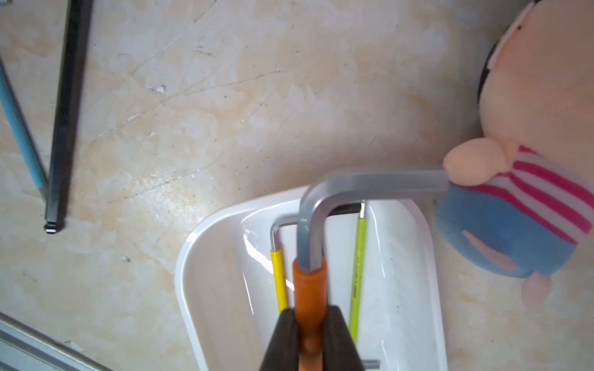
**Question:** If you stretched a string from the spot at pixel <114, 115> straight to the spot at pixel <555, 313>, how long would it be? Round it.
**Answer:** 44 cm

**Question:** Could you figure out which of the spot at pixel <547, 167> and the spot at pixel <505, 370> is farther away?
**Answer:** the spot at pixel <505, 370>

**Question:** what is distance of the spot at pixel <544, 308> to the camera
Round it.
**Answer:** 22 cm

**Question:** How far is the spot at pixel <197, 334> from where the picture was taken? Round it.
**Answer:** 15 cm

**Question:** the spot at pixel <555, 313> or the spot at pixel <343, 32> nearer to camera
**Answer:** the spot at pixel <343, 32>

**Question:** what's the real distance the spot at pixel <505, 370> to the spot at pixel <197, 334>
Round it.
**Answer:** 30 cm

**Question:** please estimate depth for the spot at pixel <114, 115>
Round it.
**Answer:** 20 cm

